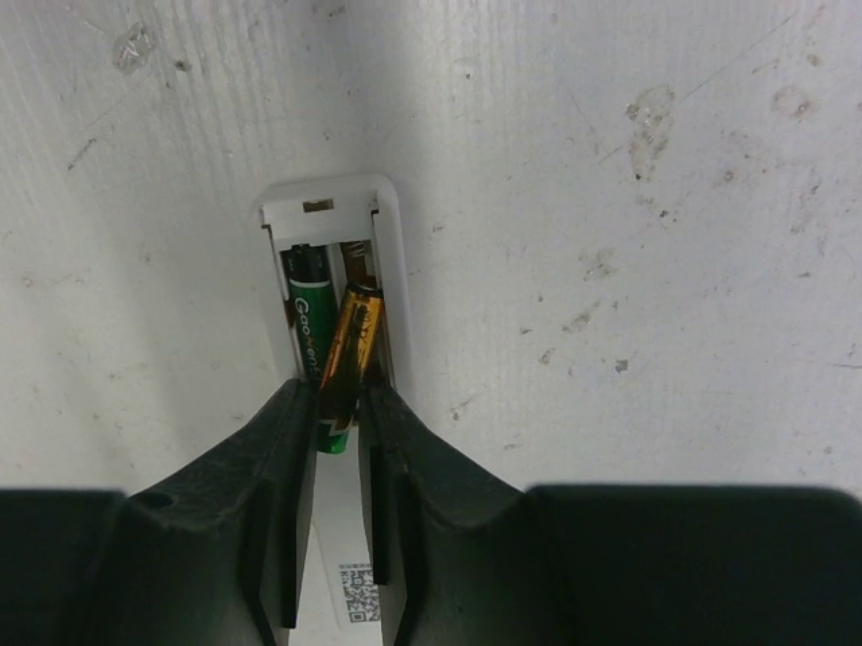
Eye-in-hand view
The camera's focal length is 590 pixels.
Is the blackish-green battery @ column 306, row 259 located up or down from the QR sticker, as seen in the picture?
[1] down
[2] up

2

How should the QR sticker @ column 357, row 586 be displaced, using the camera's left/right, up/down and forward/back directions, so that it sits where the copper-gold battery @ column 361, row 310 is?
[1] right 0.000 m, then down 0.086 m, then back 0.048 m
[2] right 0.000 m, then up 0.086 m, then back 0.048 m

2

